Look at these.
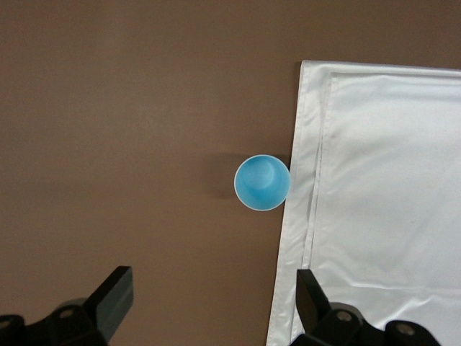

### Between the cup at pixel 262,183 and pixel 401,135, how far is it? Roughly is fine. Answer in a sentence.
A straight line from pixel 401,135 to the cup at pixel 262,183 would be 23 centimetres long.

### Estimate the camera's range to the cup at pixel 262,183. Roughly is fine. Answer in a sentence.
In camera coordinates, the cup at pixel 262,183 has a depth of 46 centimetres.

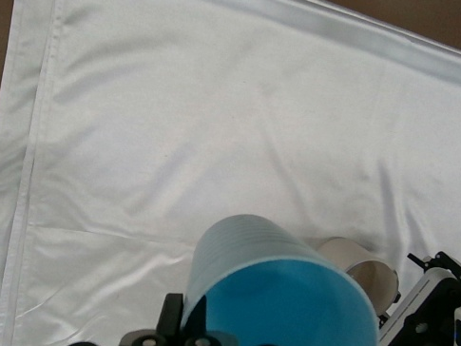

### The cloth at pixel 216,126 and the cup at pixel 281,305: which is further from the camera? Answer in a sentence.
Of the two, the cloth at pixel 216,126 and the cup at pixel 281,305, the farther is the cloth.

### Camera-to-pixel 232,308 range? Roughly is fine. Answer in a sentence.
Seen from the camera, pixel 232,308 lies at a depth of 21 centimetres.

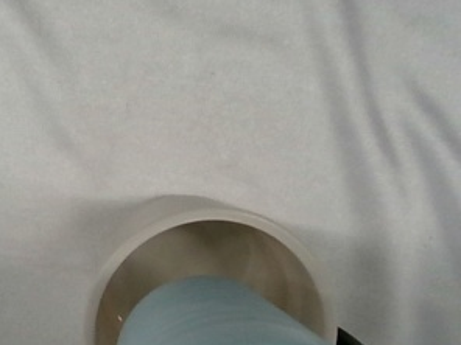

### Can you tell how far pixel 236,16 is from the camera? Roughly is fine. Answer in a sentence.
Pixel 236,16 appears at a camera distance of 30 centimetres.

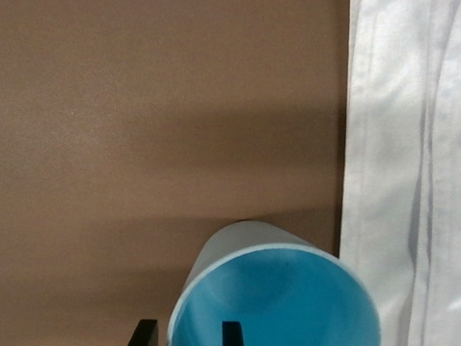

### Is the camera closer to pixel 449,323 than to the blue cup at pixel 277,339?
Nope

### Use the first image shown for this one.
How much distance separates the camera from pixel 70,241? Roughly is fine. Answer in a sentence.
The camera is separated from pixel 70,241 by 48 centimetres.

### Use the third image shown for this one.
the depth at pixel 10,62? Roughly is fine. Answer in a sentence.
The z-distance from the camera to pixel 10,62 is 28 centimetres.

